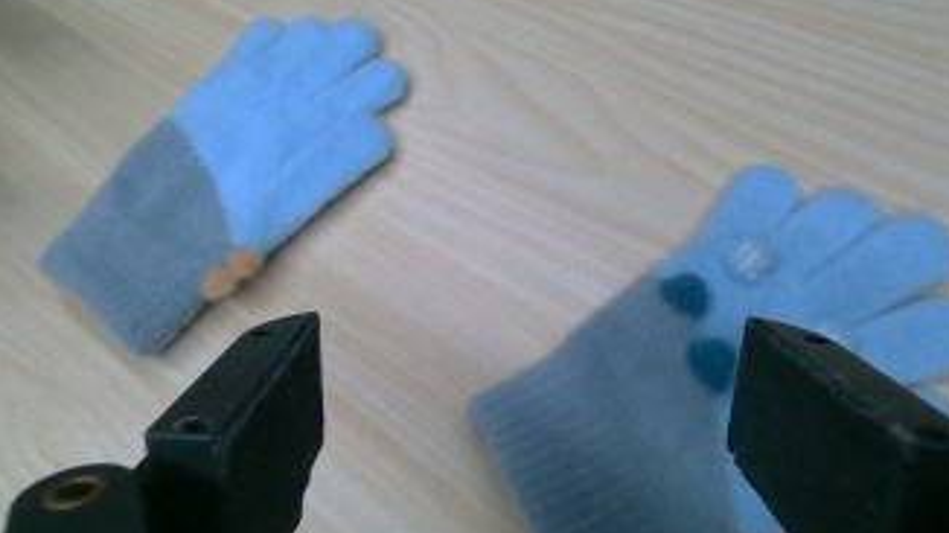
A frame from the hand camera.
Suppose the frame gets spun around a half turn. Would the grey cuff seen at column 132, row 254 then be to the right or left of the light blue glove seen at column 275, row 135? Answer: right
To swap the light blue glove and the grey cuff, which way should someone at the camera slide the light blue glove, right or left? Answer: left
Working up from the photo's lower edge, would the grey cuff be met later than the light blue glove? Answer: no
